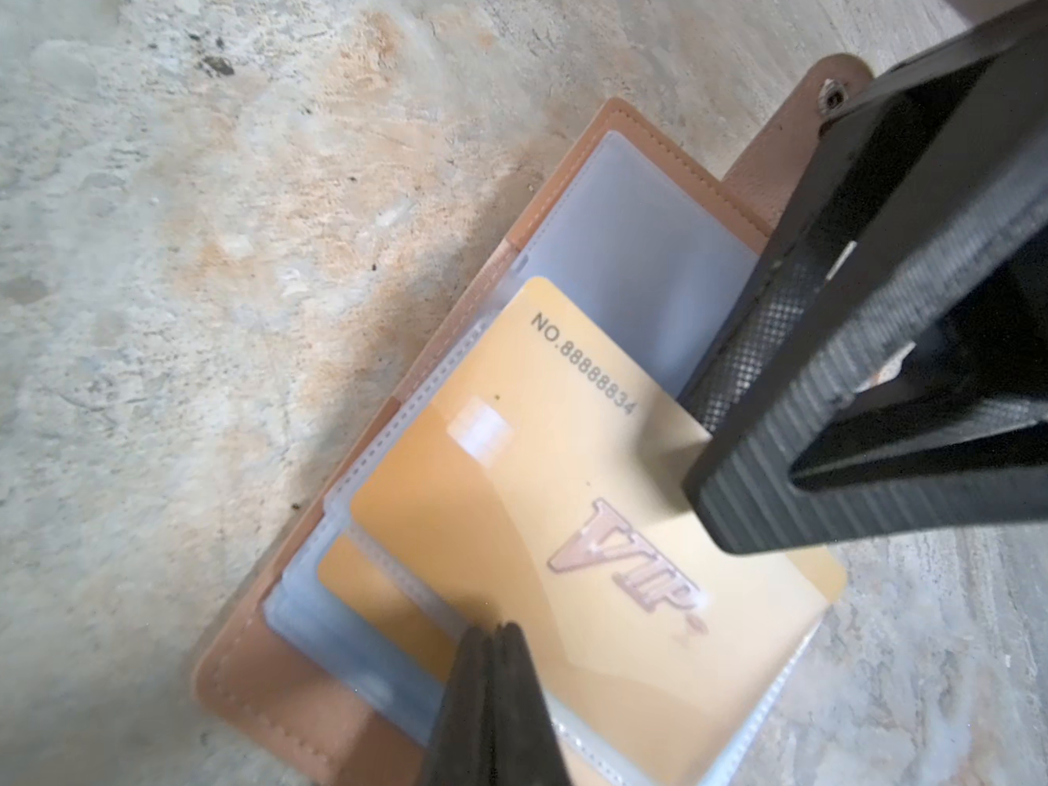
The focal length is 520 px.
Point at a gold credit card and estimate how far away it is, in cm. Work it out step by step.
Pixel: (519, 500)
Opposite edges: (438, 391), (771, 681)
Size in the image = sqrt((771 - 438)^2 + (681 - 391)^2) = 442 px
Actual size: about 8.2 cm
Distance = focal length * actual size / size in the image = 520 * 8.2 / 442 = 9.6 cm
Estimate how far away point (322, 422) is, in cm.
10.7
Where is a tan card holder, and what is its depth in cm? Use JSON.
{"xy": [258, 683], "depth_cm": 8.8}
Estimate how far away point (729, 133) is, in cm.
21.3
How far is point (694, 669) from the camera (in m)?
0.098
